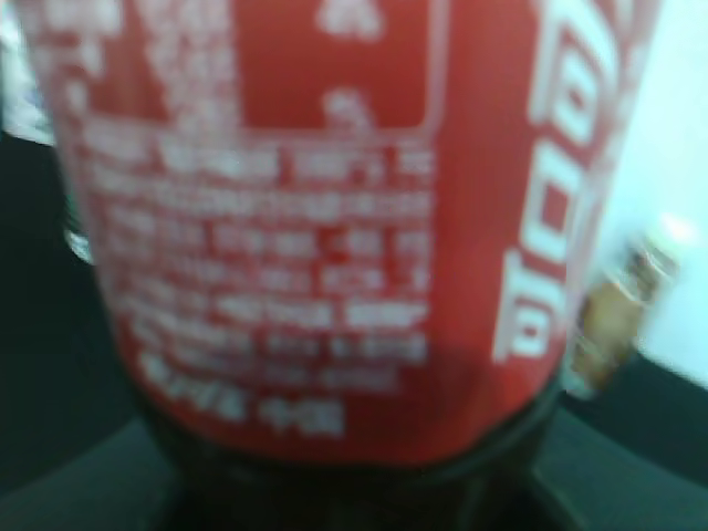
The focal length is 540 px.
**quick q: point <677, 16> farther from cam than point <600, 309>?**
no

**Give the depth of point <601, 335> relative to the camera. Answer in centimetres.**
50.7 cm

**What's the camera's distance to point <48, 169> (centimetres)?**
52.2 cm

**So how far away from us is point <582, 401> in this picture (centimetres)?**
46.5 cm

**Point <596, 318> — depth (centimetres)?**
50.8 cm

